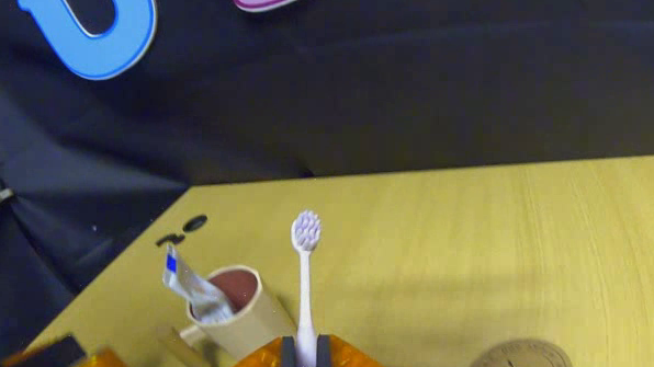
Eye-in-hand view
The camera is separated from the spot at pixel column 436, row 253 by 15.0 in.
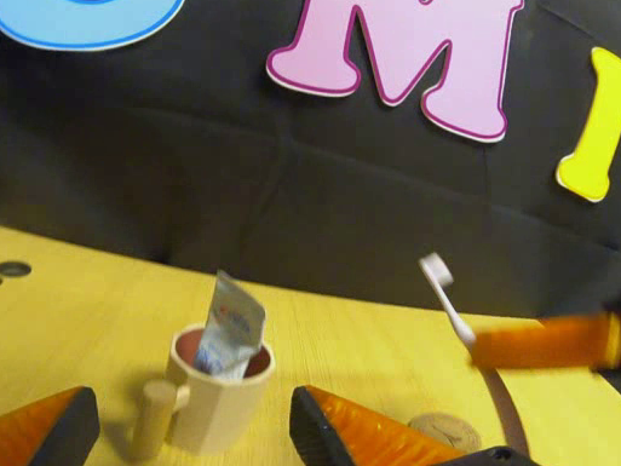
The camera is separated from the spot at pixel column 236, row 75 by 16.7 in.
